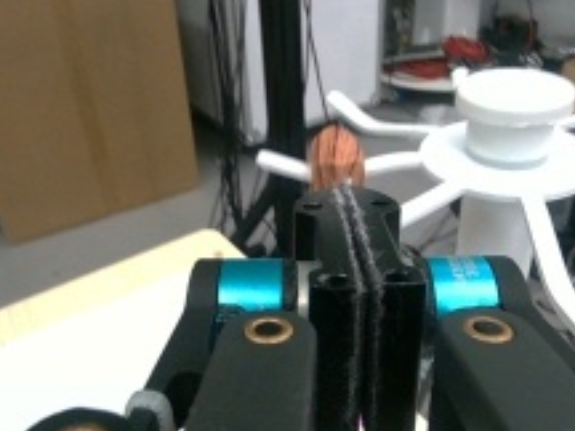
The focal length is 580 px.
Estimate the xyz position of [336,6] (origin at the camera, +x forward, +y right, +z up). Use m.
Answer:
(2.344, 0.199, 0.847)

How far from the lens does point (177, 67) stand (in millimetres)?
2028

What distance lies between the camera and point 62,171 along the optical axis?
198.9cm

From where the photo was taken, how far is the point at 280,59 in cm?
145.1

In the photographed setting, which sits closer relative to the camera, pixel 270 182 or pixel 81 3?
pixel 270 182

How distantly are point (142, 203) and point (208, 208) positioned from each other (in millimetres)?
263

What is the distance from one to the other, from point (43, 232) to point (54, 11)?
2.503 feet

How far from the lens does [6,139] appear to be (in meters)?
1.853

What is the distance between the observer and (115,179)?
2100mm

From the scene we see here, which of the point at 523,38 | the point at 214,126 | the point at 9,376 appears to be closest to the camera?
the point at 9,376

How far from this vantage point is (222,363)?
2.47 inches

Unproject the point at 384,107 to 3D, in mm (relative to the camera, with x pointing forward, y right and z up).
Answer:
(2842, 475, 528)

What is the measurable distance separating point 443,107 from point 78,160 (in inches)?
63.31

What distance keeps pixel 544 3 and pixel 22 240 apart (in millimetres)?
2767

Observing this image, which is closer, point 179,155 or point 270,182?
point 270,182

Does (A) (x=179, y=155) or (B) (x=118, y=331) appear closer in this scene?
(B) (x=118, y=331)

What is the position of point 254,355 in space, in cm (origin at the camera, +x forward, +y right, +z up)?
(6.4, -0.4, -1.5)

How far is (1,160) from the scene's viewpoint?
6.143ft

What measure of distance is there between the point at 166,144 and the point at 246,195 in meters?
0.351

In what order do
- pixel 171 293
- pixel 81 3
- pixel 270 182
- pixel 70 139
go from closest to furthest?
pixel 171 293 < pixel 270 182 < pixel 81 3 < pixel 70 139

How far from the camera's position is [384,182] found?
228.0 centimetres

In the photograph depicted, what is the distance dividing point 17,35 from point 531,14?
256.0cm

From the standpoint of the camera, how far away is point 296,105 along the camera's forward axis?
5.035ft
